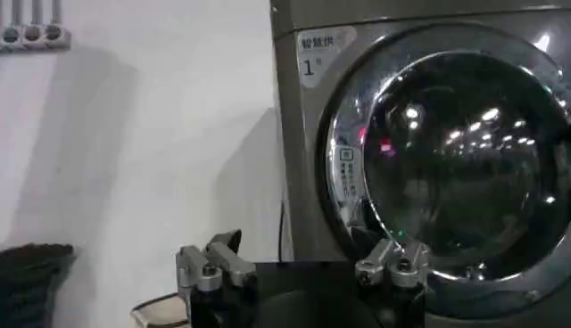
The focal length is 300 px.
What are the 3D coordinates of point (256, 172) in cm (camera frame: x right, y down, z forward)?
(-14.1, 2.2, 139.5)

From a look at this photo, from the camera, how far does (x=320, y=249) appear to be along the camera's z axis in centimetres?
56.3

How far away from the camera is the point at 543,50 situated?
0.616 meters

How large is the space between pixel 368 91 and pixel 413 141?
140 mm

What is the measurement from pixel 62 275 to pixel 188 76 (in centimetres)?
108.1

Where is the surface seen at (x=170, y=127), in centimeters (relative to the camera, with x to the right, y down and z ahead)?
(-55.5, -19.6, 141.4)

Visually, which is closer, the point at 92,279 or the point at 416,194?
the point at 416,194

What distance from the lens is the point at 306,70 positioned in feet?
1.968

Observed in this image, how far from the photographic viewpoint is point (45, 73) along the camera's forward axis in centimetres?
142.8

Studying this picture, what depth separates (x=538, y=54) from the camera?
58.9 cm

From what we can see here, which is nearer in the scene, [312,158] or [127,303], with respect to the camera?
[312,158]

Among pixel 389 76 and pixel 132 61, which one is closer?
pixel 389 76

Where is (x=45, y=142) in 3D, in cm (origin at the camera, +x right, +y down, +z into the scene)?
(-114.3, -12.2, 138.9)

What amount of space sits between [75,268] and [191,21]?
4.258 ft

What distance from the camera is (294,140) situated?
60.0 centimetres

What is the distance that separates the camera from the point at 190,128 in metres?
1.415

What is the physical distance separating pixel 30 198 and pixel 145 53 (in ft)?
2.839

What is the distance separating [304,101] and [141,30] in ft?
4.226

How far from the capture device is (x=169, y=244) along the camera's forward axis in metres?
1.347

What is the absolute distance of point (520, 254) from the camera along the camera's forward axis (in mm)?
556

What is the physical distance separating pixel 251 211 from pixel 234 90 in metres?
0.595
